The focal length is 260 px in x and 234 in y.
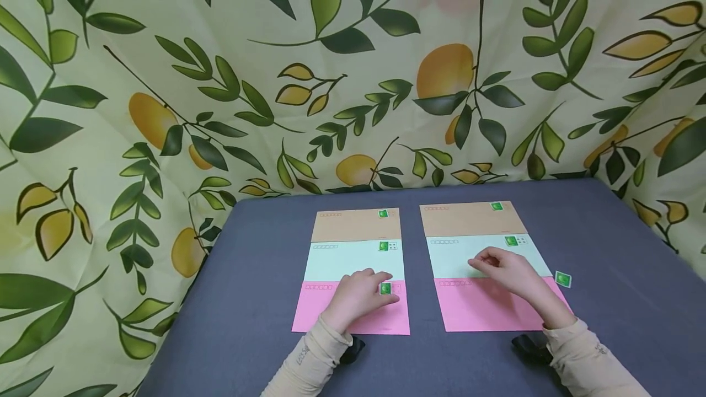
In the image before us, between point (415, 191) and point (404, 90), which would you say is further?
point (415, 191)

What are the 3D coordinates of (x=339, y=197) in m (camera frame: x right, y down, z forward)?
(-0.036, -0.004, 0.751)

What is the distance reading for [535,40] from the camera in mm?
439

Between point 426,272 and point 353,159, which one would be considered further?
point 353,159

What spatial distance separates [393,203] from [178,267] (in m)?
0.518

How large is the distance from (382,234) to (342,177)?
200mm

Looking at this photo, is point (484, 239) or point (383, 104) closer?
point (383, 104)

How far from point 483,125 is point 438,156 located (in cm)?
11.9

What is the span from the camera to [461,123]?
0.559m

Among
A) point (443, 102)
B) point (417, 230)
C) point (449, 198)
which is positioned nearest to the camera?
point (443, 102)

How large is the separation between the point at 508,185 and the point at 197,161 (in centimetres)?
79.8

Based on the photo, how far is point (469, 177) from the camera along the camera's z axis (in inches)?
26.92

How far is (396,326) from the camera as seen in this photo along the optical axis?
0.462 meters

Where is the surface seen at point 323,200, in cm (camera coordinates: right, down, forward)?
(-8.2, 0.5, 75.1)

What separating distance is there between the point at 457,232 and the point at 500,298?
0.568ft

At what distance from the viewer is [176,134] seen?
0.562m

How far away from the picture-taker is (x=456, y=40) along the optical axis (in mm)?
415

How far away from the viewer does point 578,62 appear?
468mm

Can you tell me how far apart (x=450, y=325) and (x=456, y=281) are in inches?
3.75

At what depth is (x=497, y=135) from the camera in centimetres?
58.0

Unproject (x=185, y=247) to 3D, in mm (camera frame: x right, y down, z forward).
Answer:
(-358, 115, 550)

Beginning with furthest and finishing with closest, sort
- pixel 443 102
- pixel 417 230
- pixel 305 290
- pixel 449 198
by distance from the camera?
pixel 449 198 > pixel 417 230 > pixel 305 290 > pixel 443 102

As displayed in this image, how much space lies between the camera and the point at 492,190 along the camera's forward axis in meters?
0.678
